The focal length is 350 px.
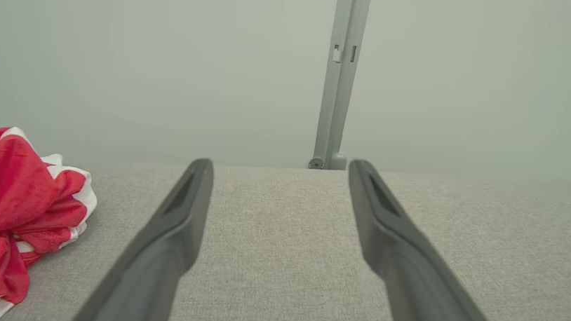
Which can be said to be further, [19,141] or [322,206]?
[322,206]

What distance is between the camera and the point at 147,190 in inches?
15.61

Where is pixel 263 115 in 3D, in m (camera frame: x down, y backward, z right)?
(-0.102, -0.768, -0.049)

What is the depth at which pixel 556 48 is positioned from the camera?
0.797m

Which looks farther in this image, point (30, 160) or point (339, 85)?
point (339, 85)

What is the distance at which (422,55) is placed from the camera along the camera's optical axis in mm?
770

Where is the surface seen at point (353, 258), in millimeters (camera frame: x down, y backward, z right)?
(93, -329, 64)

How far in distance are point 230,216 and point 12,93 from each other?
606mm

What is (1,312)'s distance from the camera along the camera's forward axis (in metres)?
0.235

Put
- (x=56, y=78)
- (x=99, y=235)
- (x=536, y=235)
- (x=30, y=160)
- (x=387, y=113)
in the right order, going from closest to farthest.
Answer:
(x=30, y=160) → (x=99, y=235) → (x=536, y=235) → (x=56, y=78) → (x=387, y=113)

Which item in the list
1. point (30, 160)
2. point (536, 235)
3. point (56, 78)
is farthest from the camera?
point (56, 78)

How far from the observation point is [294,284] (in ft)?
0.962

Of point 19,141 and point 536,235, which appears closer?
point 19,141

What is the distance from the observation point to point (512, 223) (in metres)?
0.418

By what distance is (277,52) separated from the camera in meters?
0.710

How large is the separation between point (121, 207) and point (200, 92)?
16.10 inches

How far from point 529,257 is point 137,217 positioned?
0.406m

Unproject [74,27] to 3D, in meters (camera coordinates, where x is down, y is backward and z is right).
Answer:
(-0.254, -0.624, -0.403)

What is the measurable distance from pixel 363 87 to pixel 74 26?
609 mm

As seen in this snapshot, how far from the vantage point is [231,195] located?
40.6cm

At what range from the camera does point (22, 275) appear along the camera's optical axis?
0.849 feet

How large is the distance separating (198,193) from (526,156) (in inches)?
41.93

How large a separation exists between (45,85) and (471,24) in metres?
0.908
